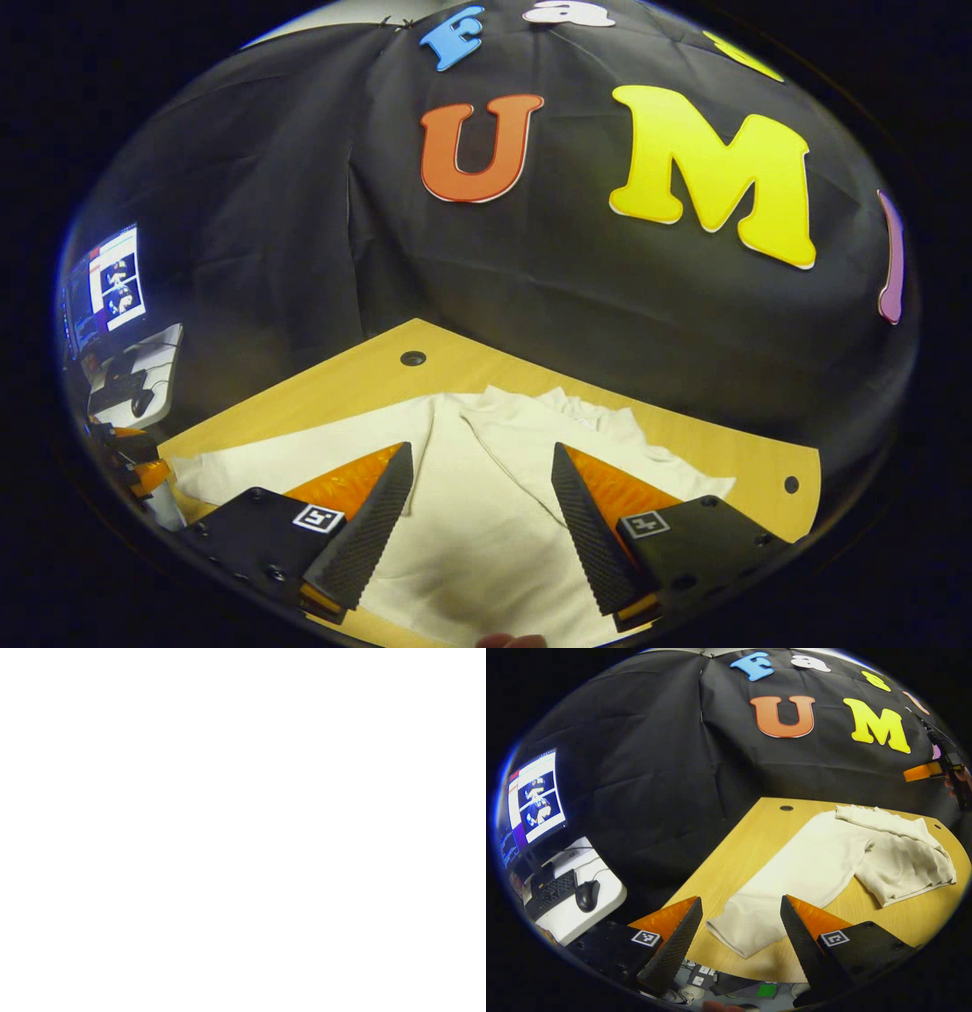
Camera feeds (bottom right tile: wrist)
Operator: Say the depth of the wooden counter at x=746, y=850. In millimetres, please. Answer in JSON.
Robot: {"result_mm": 348}
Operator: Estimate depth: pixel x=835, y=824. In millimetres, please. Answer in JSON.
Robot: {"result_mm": 366}
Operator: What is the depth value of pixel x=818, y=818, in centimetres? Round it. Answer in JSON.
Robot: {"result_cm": 40}
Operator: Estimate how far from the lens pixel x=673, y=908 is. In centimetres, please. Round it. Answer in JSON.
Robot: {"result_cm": 11}
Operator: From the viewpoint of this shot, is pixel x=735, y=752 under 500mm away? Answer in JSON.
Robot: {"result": false}
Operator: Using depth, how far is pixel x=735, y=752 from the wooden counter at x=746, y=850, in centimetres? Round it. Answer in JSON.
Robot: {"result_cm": 57}
